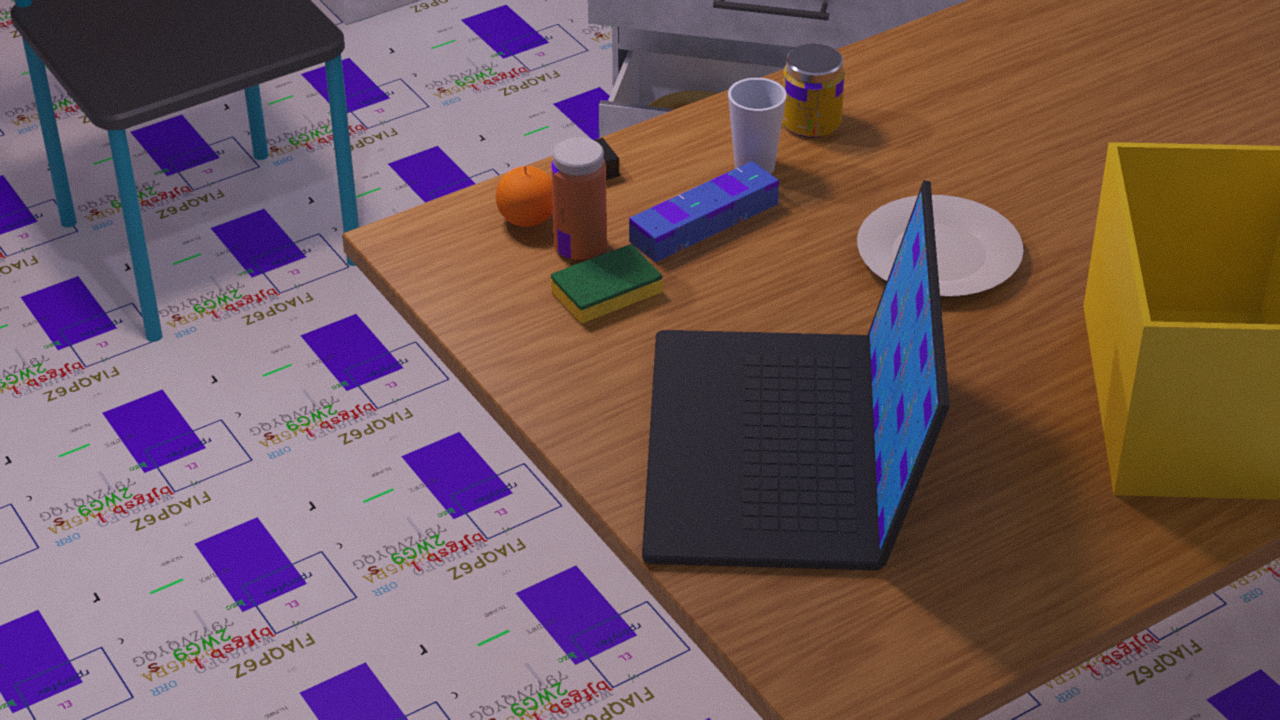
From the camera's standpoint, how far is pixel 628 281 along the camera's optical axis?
2.54 metres

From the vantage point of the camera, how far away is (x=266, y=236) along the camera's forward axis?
4125 mm

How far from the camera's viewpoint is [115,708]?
10.787 ft

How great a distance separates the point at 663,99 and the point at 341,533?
0.87m

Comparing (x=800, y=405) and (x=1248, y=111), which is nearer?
(x=800, y=405)

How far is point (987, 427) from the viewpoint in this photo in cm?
239.8

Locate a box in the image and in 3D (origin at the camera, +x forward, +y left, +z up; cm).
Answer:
(703,211), at (262.5, -7.2, 16.9)

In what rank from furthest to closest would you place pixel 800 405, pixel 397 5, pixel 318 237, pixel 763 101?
pixel 397 5 → pixel 318 237 → pixel 763 101 → pixel 800 405

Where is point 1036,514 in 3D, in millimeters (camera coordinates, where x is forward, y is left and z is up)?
(2300, -394, -154)

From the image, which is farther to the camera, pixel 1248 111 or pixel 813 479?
pixel 1248 111

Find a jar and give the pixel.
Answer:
(813,90)

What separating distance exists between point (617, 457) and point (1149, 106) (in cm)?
90.4

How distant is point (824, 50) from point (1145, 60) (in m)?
0.44

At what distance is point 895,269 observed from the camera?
2.41 m

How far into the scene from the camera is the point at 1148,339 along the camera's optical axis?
86.11 inches

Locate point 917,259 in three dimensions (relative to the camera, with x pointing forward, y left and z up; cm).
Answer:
(231.3, -27.8, 10.1)

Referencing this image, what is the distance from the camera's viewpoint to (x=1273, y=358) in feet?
7.20

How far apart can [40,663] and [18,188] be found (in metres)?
1.19

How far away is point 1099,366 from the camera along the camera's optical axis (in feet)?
7.97
